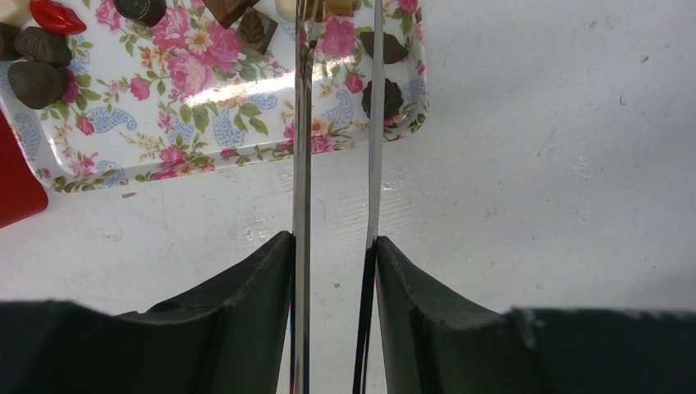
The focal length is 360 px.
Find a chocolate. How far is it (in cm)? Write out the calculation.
Location: (37, 80)
Endpoints: (37, 62), (37, 109)
Span in the image = 109 - 62 = 47 px
Physical span: about 3.1 cm
Depth = focal length * physical span / span in the image = 360 * 3.1 / 47 = 23.7 cm
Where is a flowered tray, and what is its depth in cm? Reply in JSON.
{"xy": [172, 108], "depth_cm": 25.8}
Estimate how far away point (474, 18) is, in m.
0.24
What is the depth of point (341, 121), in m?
0.26
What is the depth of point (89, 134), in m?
0.27
